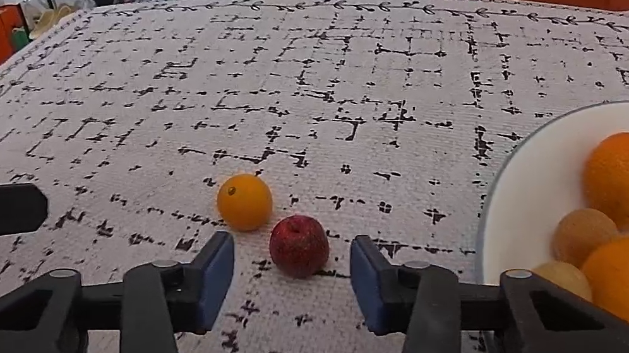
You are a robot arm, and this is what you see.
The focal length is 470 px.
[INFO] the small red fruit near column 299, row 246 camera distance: 17.7 centimetres.
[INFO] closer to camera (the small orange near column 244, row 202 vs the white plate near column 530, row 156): The white plate.
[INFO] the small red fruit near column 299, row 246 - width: 2.4 centimetres.
